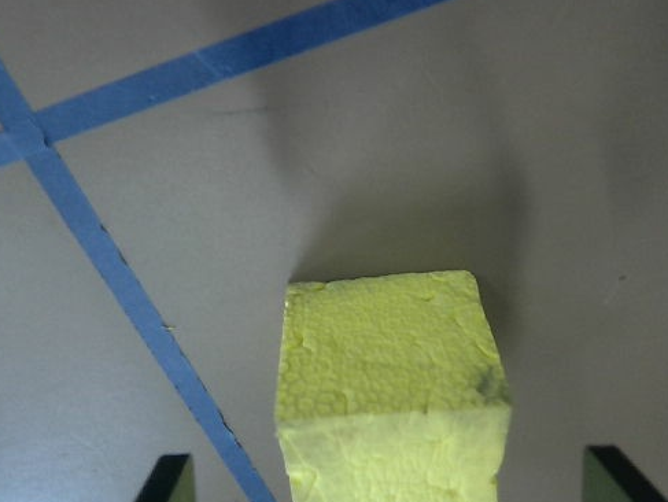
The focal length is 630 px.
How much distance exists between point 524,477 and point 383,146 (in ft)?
0.514

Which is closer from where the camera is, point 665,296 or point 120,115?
point 120,115

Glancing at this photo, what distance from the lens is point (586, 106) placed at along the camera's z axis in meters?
0.172

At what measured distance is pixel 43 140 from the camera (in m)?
0.176

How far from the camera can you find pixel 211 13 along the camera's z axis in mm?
157

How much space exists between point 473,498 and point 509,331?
0.214 ft

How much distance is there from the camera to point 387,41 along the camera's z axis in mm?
162

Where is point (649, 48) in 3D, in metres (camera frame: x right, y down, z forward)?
(0.083, -0.053, 0.163)

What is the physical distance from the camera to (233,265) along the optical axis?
0.199 m

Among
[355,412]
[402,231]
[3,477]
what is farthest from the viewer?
[3,477]

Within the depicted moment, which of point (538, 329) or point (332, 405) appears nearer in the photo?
point (332, 405)

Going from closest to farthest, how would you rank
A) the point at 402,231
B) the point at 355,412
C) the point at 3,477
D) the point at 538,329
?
the point at 355,412, the point at 402,231, the point at 538,329, the point at 3,477

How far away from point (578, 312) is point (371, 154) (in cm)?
9.1

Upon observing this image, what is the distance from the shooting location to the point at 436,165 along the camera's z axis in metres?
0.181

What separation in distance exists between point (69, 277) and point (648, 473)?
23.1 centimetres

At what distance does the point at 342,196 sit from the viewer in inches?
7.33

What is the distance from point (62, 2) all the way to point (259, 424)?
15.6cm

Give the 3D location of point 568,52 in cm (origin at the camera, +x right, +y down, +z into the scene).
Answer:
(6.1, -5.2, 16.4)

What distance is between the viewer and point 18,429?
23.8 cm

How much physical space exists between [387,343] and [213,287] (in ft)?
0.205

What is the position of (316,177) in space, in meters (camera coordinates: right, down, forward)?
(-0.005, -0.021, 0.183)

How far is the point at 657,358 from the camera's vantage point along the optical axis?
22.2 cm

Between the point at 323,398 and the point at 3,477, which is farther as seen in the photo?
the point at 3,477
